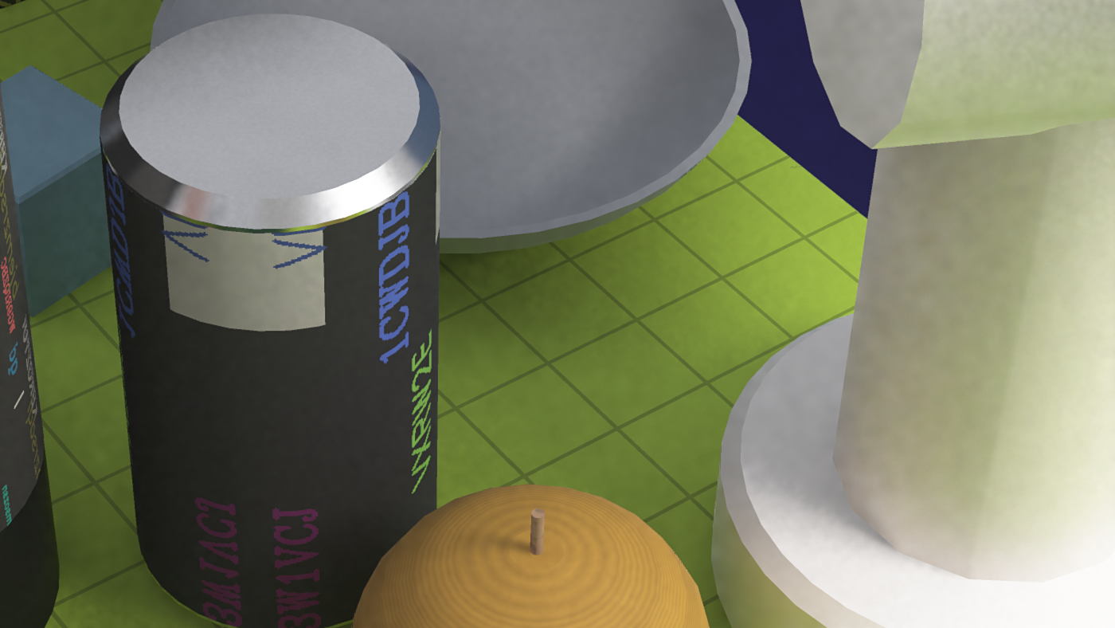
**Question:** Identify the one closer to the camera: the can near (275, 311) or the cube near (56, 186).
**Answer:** the can

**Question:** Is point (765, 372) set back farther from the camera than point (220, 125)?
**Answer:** yes

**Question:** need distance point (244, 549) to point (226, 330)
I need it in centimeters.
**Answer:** approximately 6.1 cm

